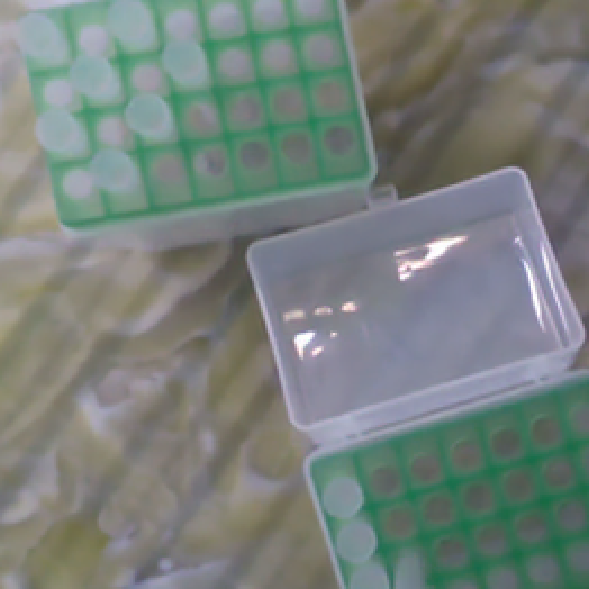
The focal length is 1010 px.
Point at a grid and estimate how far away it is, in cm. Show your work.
Location: (194, 82)
Opposite edges: (38, 126), (354, 70)
Size in pixels = √((354 - 38)² + (126 - 70)²) = 321 px
Physical size ≈ 12.0 cm
Distance = focal length · physical size / size in pixels = 1010 · 12.0 / 321 = 37.8 cm
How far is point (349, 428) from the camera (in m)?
0.42
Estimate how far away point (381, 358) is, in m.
0.53
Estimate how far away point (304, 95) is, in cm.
39.2
